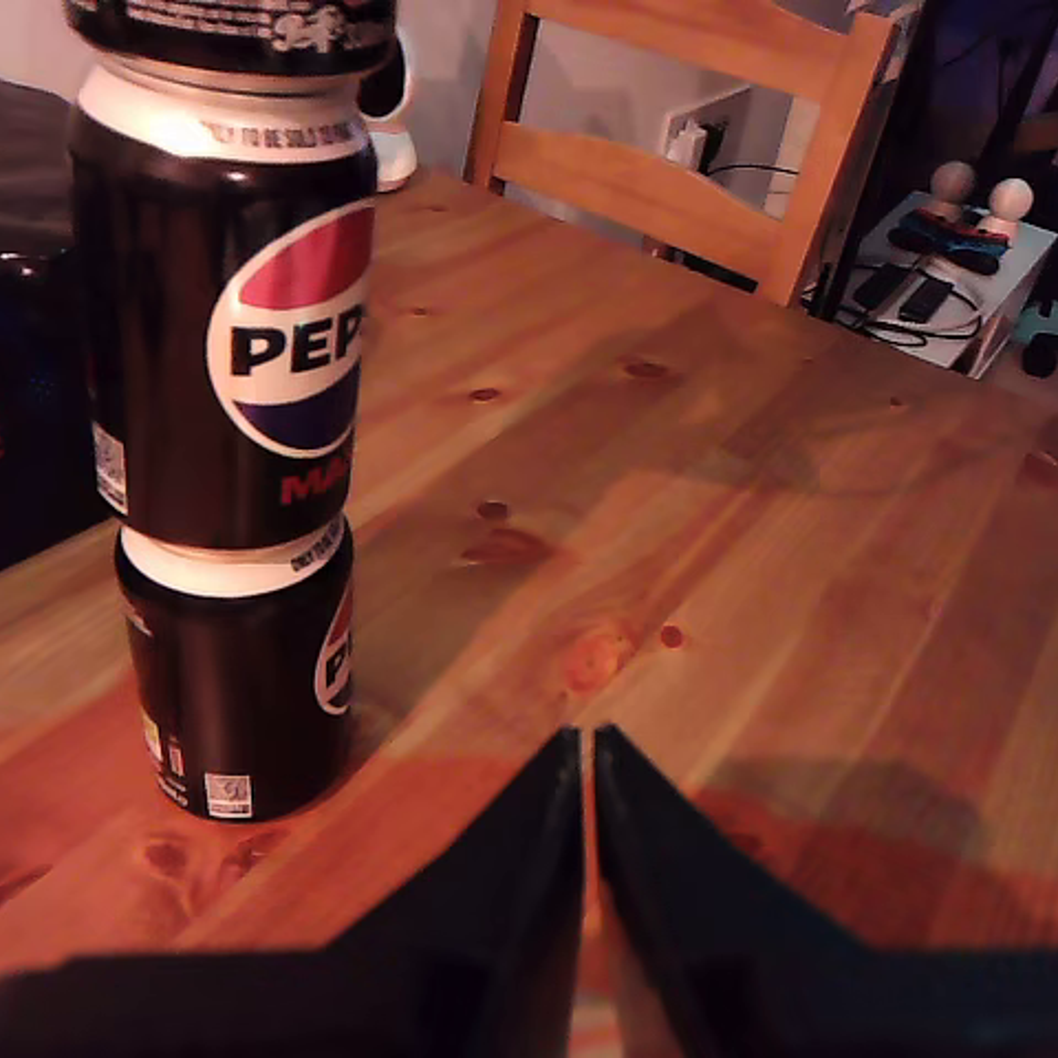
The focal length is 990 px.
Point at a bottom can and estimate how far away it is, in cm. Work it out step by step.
Position in the image: (241, 640)
Opposite edges: (137, 676), (348, 666)
Size in pixels = sqrt((348 - 137)**2 + (676 - 666)**2) = 211 px
Actual size ~ 5.9 cm
Distance from the camera = focal length * actual size / size in pixels = 990 * 5.9 / 211 = 27.7 cm
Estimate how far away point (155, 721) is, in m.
0.297
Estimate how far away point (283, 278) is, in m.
0.211
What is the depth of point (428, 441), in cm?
51.4
